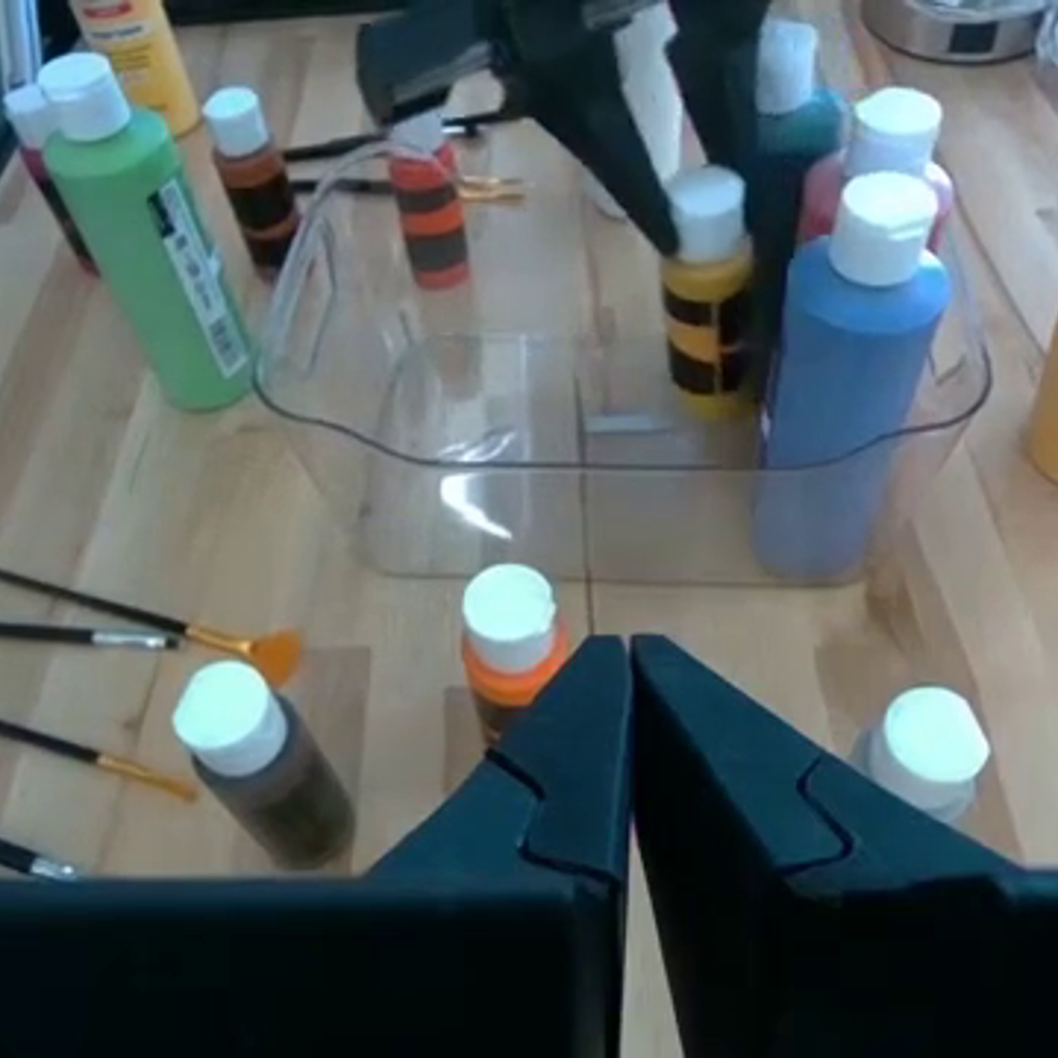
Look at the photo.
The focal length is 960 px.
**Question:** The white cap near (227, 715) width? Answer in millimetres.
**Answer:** 32 millimetres

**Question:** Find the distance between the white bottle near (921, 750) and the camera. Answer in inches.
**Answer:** 9.6 inches

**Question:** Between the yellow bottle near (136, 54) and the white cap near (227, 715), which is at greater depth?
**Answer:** the yellow bottle

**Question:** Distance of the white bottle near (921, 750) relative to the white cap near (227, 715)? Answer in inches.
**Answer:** 7.3 inches

